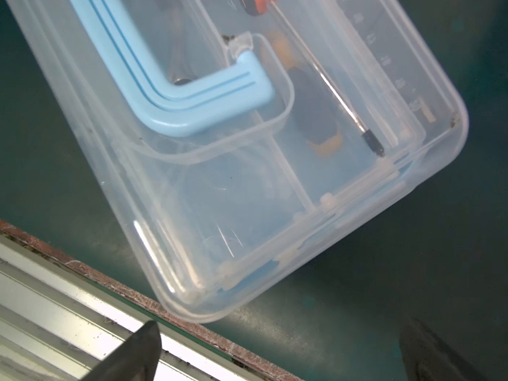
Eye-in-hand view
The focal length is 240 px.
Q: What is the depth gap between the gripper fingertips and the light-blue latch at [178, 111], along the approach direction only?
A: 5.1 cm more.
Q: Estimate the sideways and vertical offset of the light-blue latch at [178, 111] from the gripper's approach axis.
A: Go 4.3 cm left and 7.2 cm up.
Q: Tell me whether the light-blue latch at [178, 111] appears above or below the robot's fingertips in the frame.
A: In the frame, the light-blue latch at [178, 111] is above the robot's fingertips.
